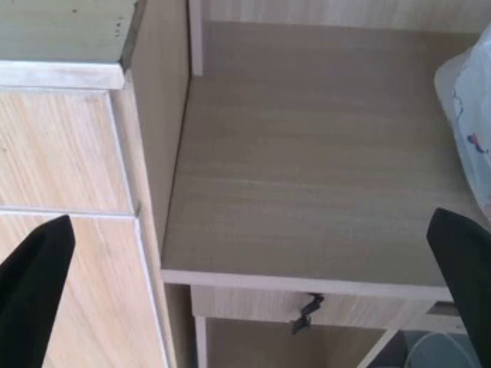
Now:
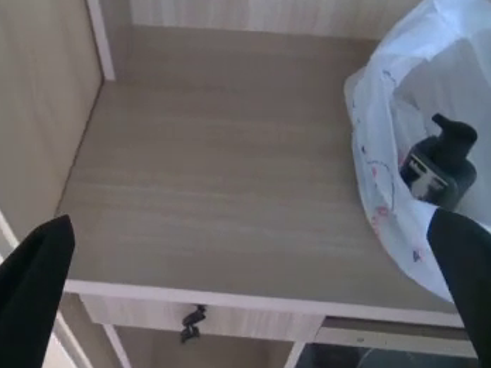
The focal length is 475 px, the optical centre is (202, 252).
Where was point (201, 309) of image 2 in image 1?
[318, 298]
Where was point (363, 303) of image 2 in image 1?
hidden
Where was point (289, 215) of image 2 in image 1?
[398, 204]
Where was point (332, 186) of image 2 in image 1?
[434, 176]
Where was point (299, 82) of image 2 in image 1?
[382, 75]
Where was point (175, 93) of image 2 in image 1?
[263, 88]
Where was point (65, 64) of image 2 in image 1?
[177, 59]
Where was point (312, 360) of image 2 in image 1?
hidden
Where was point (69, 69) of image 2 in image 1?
[178, 64]
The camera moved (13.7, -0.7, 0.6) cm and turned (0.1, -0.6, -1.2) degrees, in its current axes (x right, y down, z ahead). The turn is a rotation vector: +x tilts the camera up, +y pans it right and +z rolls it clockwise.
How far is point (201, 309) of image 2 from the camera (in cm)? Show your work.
Same point in image 1: (318, 298)
Lens distortion: small
With the camera's turn undone = (318, 298) rotated by (-0.1, 0.6, 1.2) degrees = (322, 301)
Shift in x = 322 - 201 = 121 px
Pixels from centre = 322 - 202 = 120 px
Depth = (focal length * move right - pixels from centre * move ahead) / shift = (475 * 13.7 - 120 * 0.6) / 121 = (6507.5 - 72) / 121 = 6435.5 / 121 = 53.2 cm
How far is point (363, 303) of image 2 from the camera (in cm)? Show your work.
Same point in image 1: hidden, so can't triangulate
Depth by eye ~ 48.5 cm
